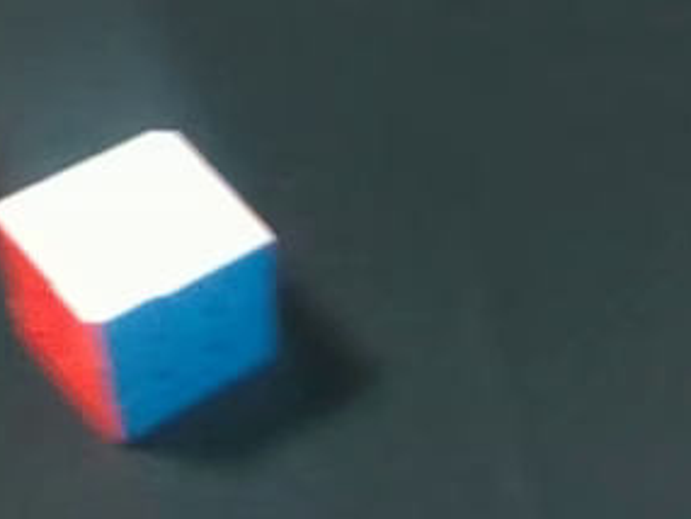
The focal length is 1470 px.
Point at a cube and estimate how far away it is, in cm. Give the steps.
Location: (136, 265)
Opposite edges: (75, 166), (210, 393)
Apparent size = sqrt((210 - 75)^2 + (393 - 166)^2) = 264 px
Actual size ≈ 7.7 cm
Depth = focal length * actual size / apparent size = 1470 * 7.7 / 264 = 42.9 cm
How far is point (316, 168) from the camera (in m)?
0.508
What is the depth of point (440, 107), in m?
0.532
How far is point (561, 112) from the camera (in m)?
0.534
